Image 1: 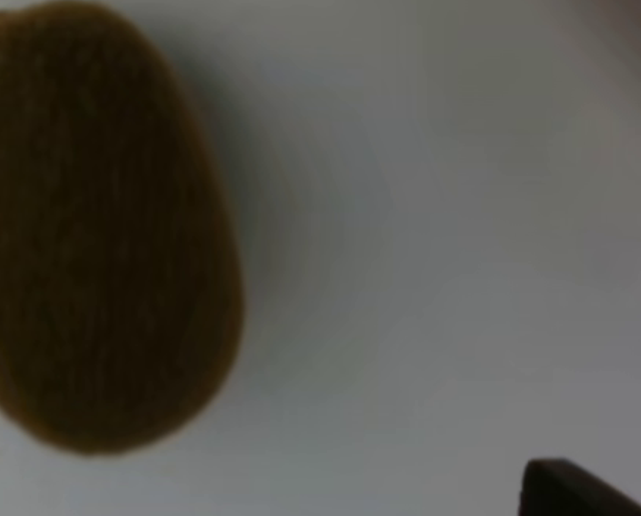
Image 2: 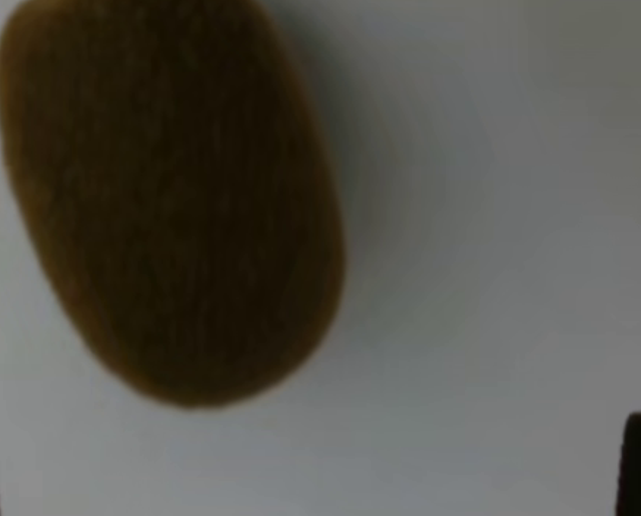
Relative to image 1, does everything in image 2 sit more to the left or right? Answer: right
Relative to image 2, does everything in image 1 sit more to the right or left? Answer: left
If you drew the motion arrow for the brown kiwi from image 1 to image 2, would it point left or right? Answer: right
